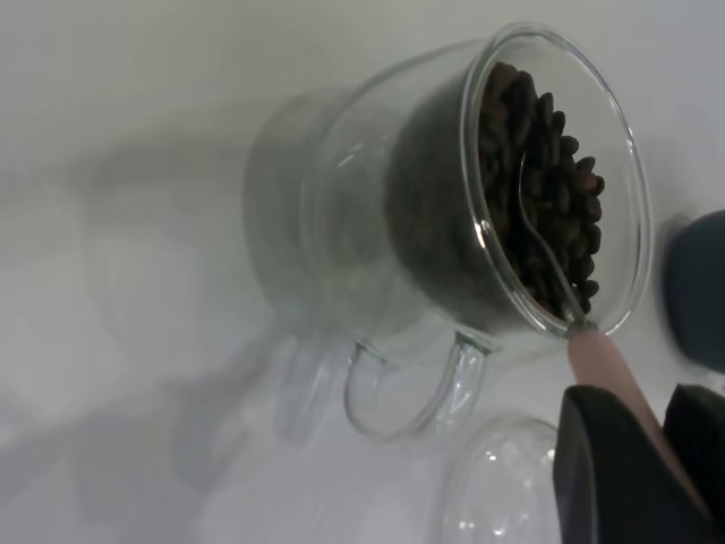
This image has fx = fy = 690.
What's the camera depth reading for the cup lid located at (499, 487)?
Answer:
27.5 centimeters
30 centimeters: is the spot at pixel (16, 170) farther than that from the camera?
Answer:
No
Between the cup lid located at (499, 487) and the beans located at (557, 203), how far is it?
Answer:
12.7 centimeters
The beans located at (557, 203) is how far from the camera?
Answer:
20.2 centimeters
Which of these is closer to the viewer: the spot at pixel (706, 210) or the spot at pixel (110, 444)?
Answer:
The spot at pixel (110, 444)
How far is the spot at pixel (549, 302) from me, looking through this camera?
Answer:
18.1 centimeters
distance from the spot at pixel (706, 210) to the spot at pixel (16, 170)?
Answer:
40.8 centimeters
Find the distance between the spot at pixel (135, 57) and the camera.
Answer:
19.8 centimeters
